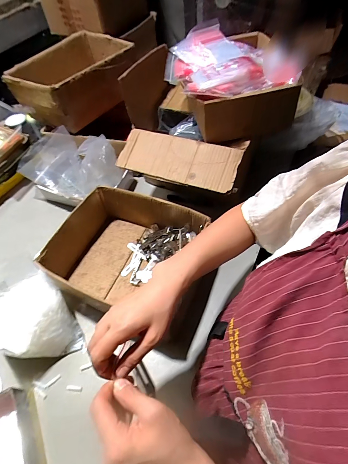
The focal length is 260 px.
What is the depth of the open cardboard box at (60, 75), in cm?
84.3
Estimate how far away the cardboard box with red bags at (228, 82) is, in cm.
64.4
